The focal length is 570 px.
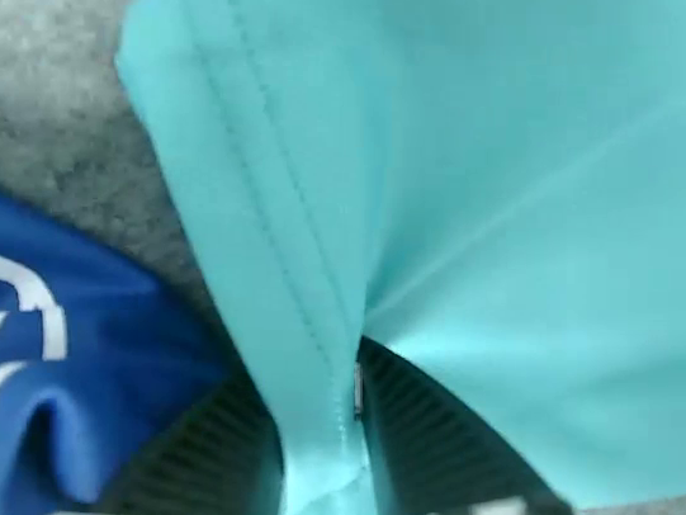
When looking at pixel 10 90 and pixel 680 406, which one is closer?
pixel 10 90

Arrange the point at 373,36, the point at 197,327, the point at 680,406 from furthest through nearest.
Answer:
the point at 680,406, the point at 197,327, the point at 373,36

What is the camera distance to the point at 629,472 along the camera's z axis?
0.514ft

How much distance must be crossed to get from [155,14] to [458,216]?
0.068m

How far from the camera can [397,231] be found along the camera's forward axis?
12.0 centimetres

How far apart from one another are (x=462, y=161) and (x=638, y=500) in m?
0.118

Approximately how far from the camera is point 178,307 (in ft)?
0.409

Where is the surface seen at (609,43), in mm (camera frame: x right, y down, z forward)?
(49, -39, 104)

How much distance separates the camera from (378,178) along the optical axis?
0.114 meters

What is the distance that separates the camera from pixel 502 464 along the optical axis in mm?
87

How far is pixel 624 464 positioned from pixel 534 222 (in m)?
0.081

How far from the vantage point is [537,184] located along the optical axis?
11.7 cm

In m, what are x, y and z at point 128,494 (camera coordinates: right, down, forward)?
(-0.030, 0.033, 0.082)

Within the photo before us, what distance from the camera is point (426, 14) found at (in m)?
0.100

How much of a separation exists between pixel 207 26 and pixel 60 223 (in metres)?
0.051

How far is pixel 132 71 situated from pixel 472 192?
2.69 inches

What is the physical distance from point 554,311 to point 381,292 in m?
0.041

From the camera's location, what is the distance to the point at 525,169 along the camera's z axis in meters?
0.115

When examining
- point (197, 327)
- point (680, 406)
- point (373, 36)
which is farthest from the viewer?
point (680, 406)

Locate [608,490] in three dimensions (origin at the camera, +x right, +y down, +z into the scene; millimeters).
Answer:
(74, 65, 159)

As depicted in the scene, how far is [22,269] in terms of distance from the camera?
113 millimetres

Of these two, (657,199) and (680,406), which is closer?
(657,199)
